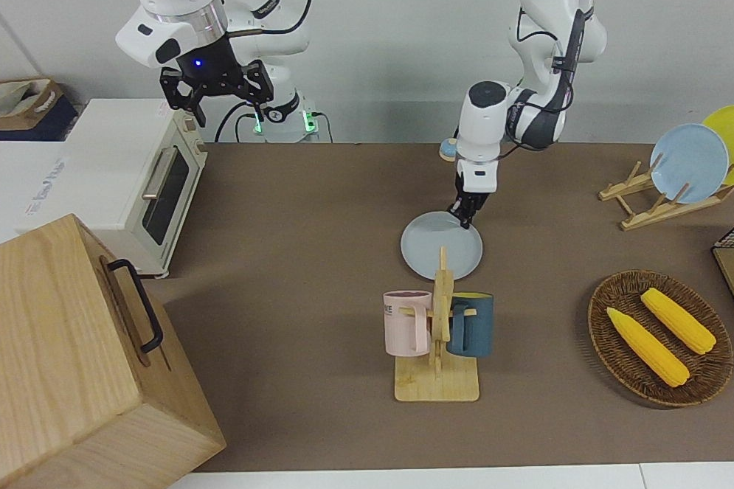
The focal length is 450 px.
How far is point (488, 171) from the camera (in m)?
0.894
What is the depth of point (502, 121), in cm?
83.7
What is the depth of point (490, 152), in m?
0.879
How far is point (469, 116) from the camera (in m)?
0.833
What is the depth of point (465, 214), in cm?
104.5
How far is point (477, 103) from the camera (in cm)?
81.5
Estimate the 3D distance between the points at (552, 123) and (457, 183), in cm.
22.5
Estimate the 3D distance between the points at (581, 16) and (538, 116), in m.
0.189
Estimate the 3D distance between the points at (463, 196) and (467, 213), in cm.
6.8
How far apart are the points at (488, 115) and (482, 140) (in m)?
0.053
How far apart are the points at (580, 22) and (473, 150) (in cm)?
29.9
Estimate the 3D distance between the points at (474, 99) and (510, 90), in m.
0.114
